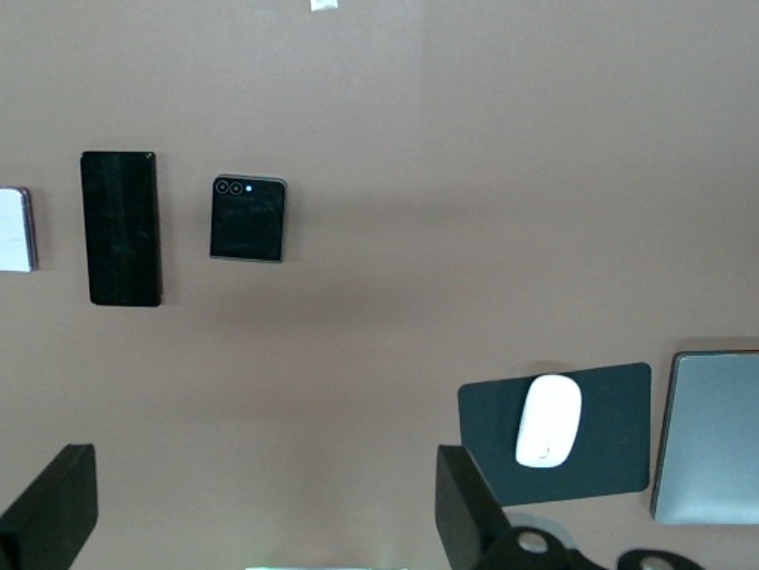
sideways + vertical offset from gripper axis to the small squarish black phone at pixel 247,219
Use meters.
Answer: 0.046m left and 0.048m up
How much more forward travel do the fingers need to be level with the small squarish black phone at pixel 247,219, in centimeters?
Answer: Around 41.5cm
